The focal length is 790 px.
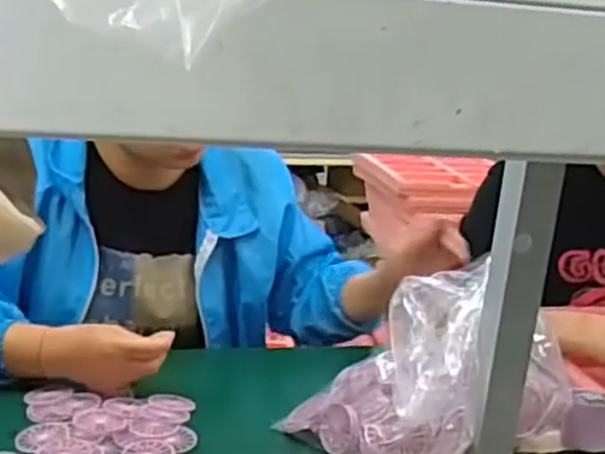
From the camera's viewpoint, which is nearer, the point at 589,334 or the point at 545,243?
the point at 545,243

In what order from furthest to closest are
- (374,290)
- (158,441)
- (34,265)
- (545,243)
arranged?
(374,290), (34,265), (158,441), (545,243)

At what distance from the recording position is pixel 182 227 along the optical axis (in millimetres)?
1043

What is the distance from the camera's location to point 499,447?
0.75 meters

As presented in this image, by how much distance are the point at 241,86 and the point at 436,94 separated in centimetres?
5.3

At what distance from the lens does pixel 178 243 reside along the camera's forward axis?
104.4 centimetres

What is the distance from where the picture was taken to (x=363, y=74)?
0.21 m

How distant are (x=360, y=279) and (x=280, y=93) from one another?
89.7 cm

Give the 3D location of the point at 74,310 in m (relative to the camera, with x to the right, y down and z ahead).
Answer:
(-0.284, 0.103, 0.984)

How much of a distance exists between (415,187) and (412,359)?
2.906 ft

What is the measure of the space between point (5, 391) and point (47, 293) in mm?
144

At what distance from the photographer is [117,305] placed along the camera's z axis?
100.8 centimetres

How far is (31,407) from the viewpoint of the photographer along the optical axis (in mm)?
845

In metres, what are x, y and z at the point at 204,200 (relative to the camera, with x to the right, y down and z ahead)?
(-0.129, -0.035, 1.045)

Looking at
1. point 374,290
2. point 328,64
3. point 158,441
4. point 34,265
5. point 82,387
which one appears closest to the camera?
point 328,64

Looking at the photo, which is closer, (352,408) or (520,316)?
(520,316)

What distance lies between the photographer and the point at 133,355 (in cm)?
84.7

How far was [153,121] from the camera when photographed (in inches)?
7.77

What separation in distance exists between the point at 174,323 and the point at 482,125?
0.87m

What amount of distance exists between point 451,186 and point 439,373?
92.4 cm

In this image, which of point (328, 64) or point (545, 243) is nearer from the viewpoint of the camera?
point (328, 64)

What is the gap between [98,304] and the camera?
998mm

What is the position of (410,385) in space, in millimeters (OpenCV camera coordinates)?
(106, 157, 781)
